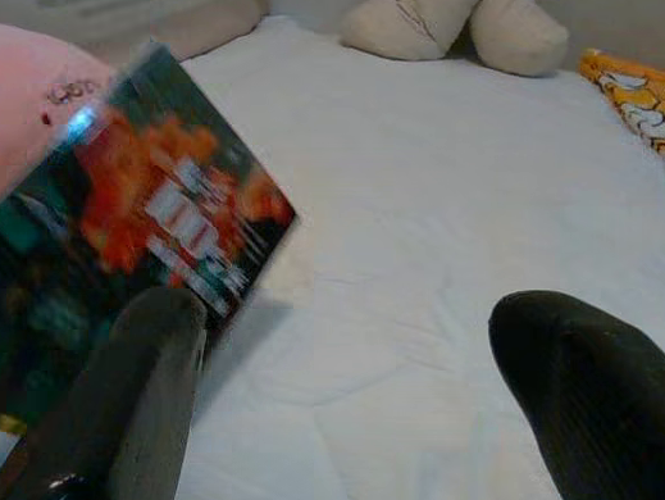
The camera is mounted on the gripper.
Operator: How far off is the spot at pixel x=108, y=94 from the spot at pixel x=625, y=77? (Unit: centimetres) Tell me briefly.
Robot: About 112.8 cm.
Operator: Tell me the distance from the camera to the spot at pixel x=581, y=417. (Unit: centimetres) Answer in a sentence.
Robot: The depth is 7.7 cm.
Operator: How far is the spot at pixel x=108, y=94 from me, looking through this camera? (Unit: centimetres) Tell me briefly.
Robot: Depth: 27.4 cm.
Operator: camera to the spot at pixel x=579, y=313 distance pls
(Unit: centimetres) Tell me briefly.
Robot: Estimated at 8.4 cm.
